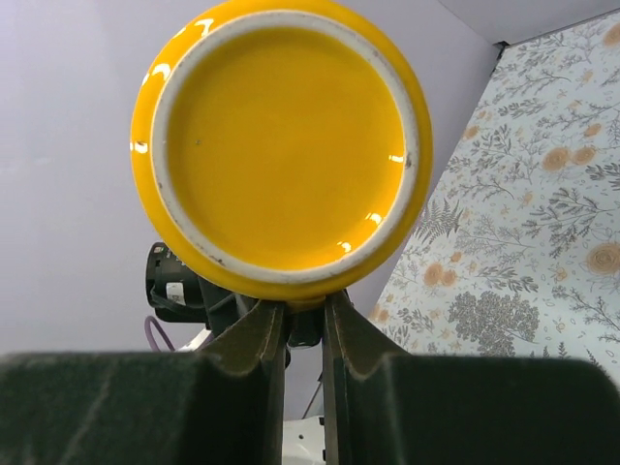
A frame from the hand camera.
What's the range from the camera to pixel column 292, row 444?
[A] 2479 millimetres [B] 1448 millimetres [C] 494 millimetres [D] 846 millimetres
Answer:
[C] 494 millimetres
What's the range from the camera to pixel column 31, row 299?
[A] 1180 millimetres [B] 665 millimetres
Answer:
[B] 665 millimetres
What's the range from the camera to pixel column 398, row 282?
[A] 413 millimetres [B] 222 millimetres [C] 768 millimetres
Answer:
[C] 768 millimetres
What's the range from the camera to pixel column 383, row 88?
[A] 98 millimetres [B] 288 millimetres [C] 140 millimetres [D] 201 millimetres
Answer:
[A] 98 millimetres
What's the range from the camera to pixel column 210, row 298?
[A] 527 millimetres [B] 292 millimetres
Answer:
[B] 292 millimetres
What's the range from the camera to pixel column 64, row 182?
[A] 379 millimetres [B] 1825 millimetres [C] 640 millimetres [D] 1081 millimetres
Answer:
[C] 640 millimetres
